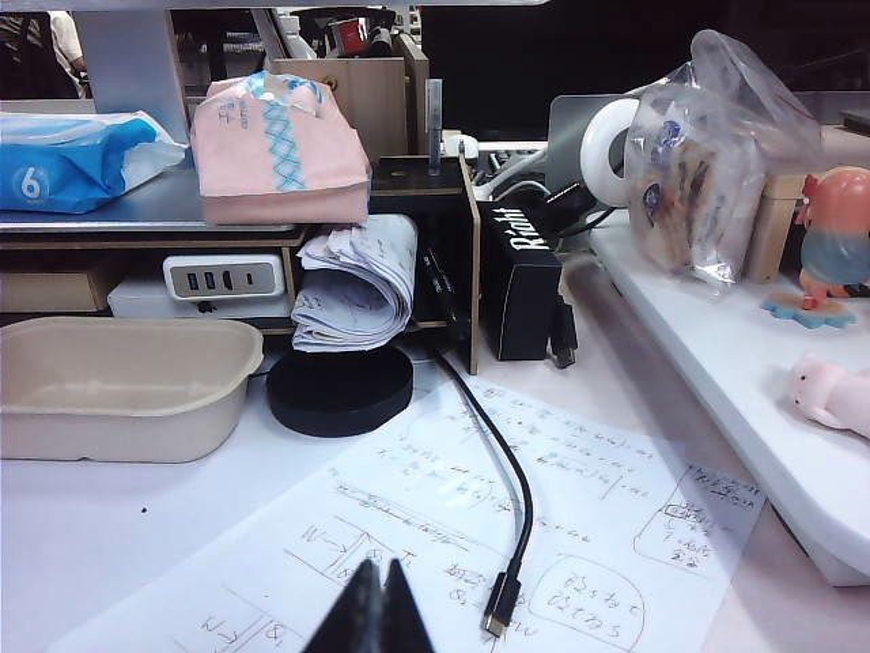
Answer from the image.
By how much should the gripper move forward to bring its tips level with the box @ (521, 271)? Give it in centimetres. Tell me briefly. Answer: Approx. 33.9 cm.
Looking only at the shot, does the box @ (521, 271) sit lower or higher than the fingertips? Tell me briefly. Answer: In the shot, the box @ (521, 271) appears higher than the fingertips.
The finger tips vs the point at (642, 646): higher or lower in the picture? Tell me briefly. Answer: The finger tips are higher in the picture.
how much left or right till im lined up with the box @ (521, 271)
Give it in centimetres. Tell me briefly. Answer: Maybe 5.9 cm right.
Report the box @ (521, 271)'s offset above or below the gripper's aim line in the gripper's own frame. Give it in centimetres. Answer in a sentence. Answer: You'd move 11.9 cm down.
